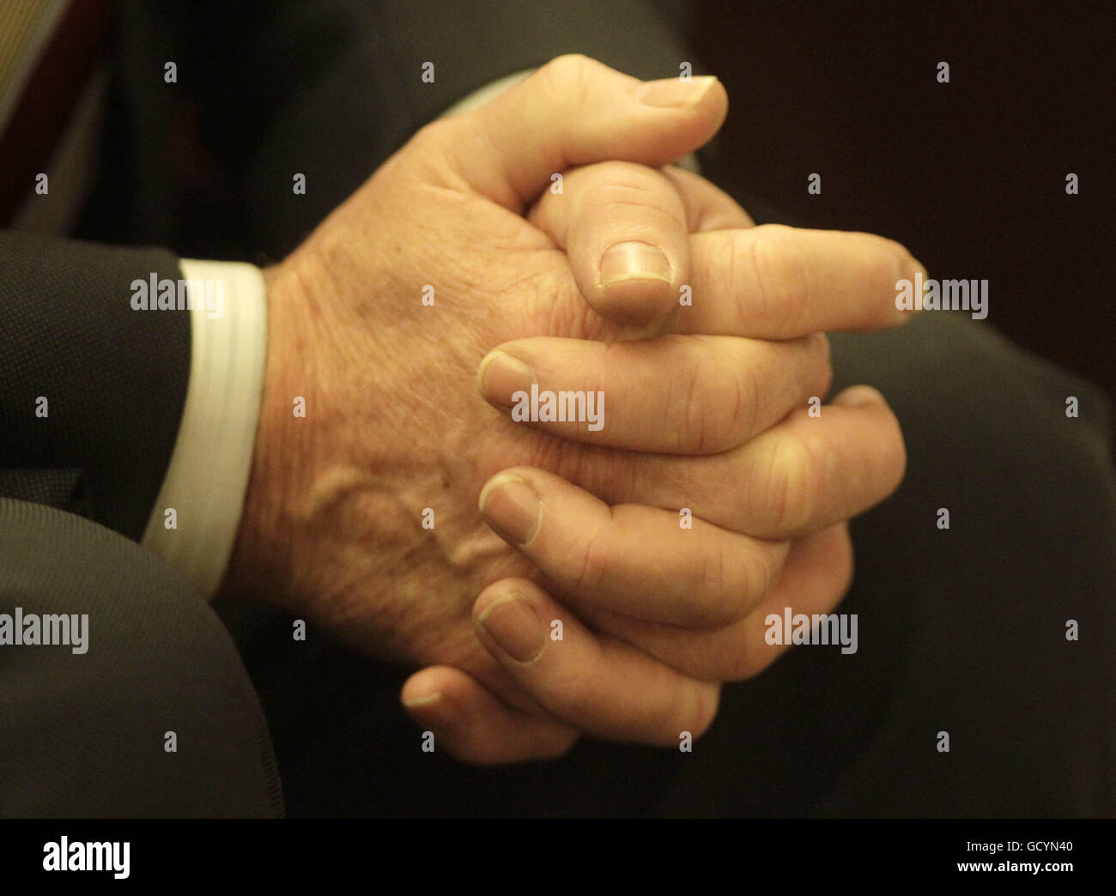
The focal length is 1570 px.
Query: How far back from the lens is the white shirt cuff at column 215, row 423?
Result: About 327 millimetres
